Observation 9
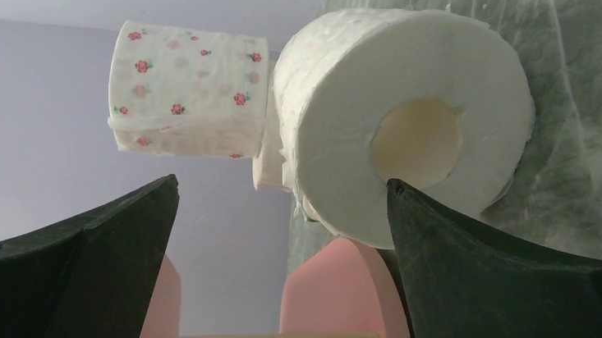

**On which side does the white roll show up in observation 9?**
Left

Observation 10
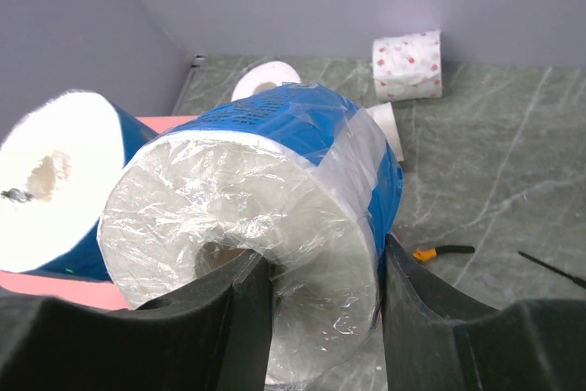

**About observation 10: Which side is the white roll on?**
Right

